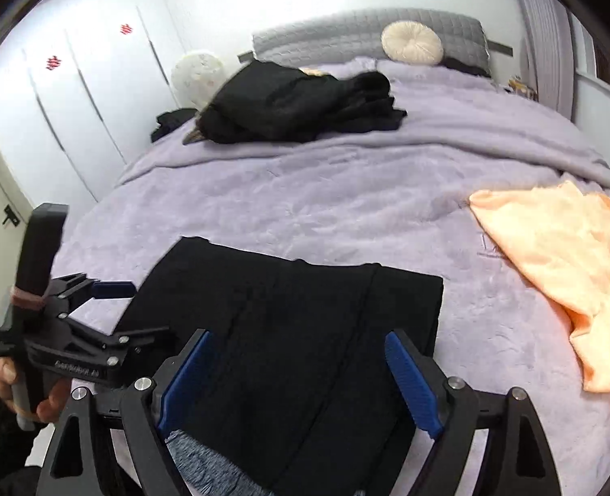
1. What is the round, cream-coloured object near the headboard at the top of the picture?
It looks like a round, pleated cushion.
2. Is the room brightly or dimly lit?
Brightly lit
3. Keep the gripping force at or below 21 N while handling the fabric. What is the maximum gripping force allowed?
21 N
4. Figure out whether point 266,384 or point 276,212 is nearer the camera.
Point 266,384 is nearer.
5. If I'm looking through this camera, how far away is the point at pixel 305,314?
Around 16.9cm.
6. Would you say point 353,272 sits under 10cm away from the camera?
no
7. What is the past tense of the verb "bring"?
Brought
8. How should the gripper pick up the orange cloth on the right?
Pinch an edge and lift gently
